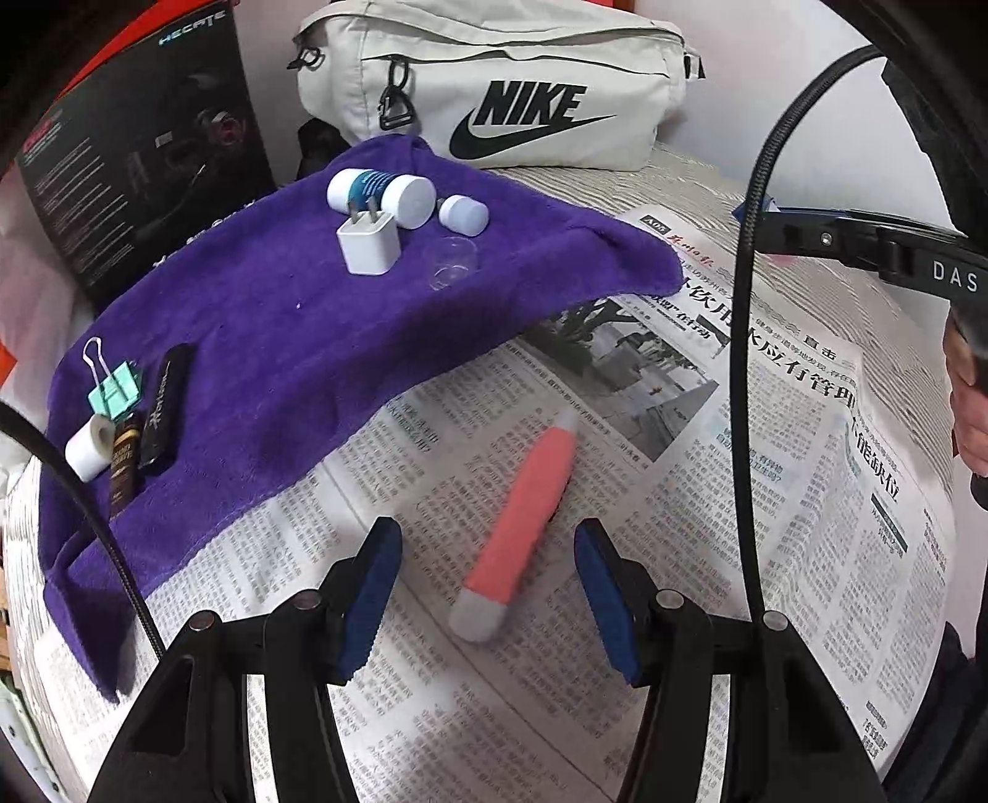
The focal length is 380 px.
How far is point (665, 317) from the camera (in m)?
0.18
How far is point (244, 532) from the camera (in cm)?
12.5
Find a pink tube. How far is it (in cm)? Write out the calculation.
Pixel: (525, 513)
Endpoints: (498, 515), (542, 535)
Size in pixels = sqrt((542 - 498)^2 + (535 - 515)^2) = 48 px
Physical size ≈ 1.5 cm
Distance = focal length * physical size / size in pixels = 380 * 1.5 / 48 = 11.9 cm
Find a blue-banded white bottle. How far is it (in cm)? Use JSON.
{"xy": [380, 195], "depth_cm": 19.4}
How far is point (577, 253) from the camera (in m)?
0.15
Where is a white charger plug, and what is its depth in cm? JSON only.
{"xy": [369, 244], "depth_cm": 17.6}
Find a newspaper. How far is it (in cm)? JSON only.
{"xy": [680, 525], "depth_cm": 12.3}
